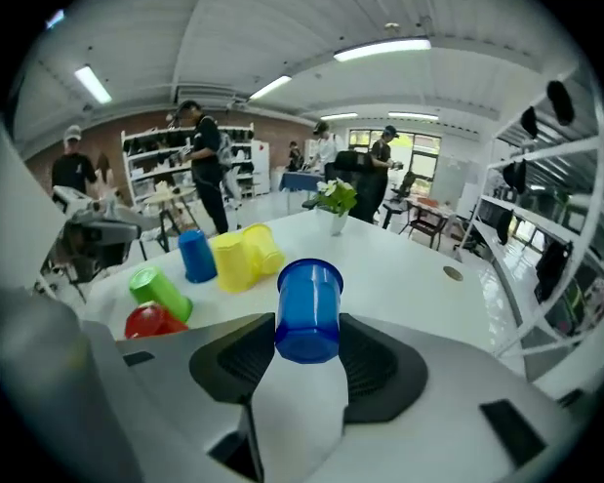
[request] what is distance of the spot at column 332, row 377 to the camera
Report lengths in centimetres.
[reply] 12.2
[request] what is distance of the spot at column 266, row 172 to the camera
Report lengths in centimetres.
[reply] 401.7
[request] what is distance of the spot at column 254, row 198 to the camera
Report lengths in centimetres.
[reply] 381.5
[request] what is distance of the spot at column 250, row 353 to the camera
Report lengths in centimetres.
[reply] 7.1
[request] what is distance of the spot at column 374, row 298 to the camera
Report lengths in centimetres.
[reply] 21.9
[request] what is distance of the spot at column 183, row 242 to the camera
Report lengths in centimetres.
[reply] 19.8
